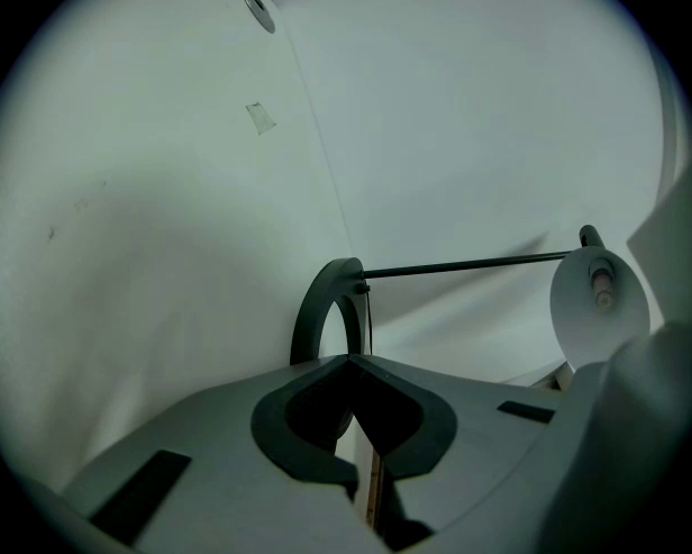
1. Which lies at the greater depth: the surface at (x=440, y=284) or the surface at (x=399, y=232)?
the surface at (x=440, y=284)
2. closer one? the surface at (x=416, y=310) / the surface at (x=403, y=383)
the surface at (x=403, y=383)
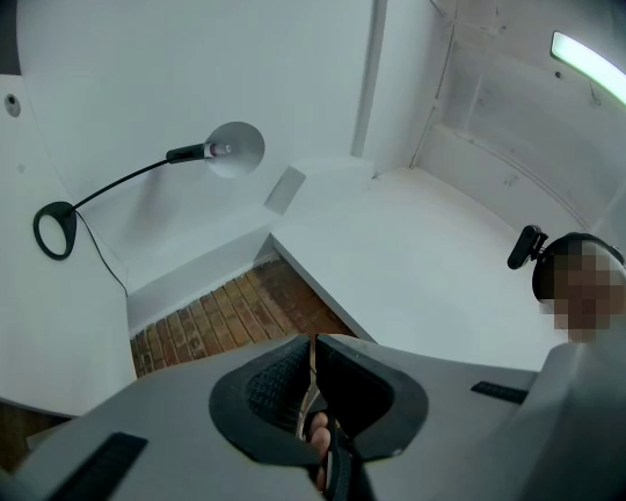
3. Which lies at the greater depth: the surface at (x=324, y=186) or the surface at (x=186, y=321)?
the surface at (x=324, y=186)
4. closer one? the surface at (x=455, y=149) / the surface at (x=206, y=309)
the surface at (x=206, y=309)
